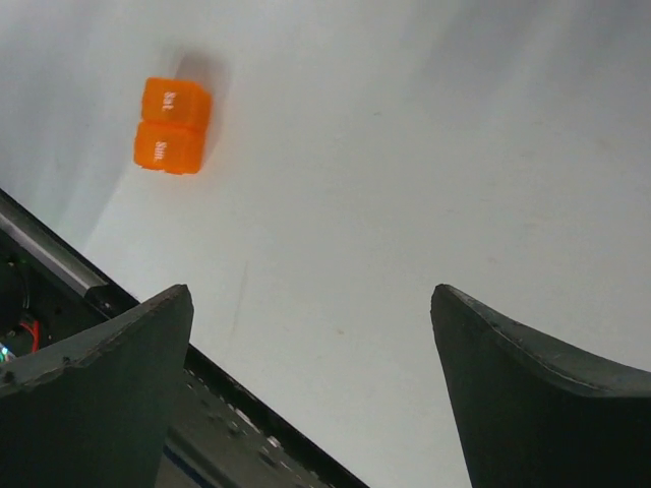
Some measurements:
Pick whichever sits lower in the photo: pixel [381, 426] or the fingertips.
pixel [381, 426]
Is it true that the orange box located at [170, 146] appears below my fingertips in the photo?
no
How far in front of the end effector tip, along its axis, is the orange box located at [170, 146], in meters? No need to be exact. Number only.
0.14
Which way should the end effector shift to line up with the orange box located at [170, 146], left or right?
left
